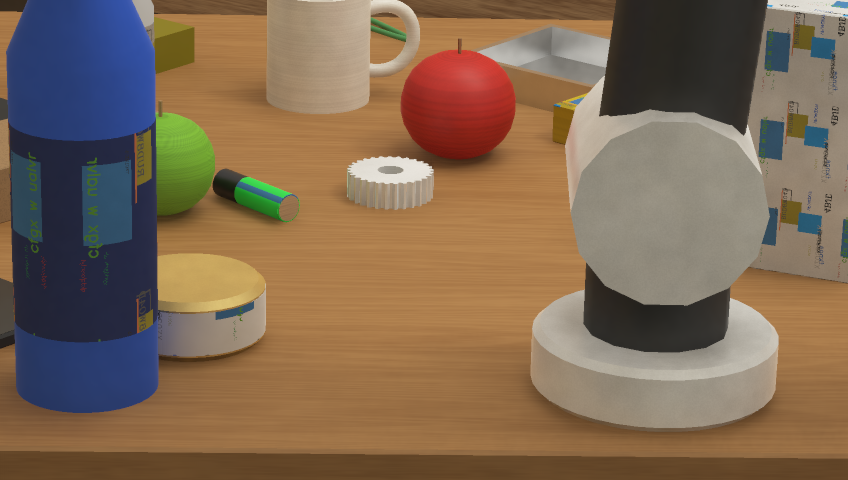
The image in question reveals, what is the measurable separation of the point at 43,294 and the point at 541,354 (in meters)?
0.265

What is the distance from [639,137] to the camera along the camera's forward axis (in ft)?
4.582

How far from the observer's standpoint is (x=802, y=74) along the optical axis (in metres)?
1.624

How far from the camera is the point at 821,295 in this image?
5.365ft

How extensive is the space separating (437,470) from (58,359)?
20.6cm

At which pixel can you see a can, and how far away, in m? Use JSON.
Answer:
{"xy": [208, 307], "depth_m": 1.506}

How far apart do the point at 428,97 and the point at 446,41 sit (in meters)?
0.311

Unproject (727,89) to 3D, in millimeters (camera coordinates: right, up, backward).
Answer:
(155, 77, -1411)

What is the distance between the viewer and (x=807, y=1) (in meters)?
1.633

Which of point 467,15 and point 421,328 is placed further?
point 467,15

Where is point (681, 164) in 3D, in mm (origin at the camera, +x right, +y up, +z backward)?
(130, 38, -1401)

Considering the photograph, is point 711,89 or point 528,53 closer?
point 711,89

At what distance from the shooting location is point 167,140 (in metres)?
1.707

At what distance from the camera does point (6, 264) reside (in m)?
1.652

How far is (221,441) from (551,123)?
58.3cm

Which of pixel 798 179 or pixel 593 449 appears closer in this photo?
pixel 593 449

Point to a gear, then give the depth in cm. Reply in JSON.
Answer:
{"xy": [390, 182], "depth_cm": 175.7}

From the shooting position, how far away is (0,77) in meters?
2.010

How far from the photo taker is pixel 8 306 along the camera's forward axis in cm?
156.6
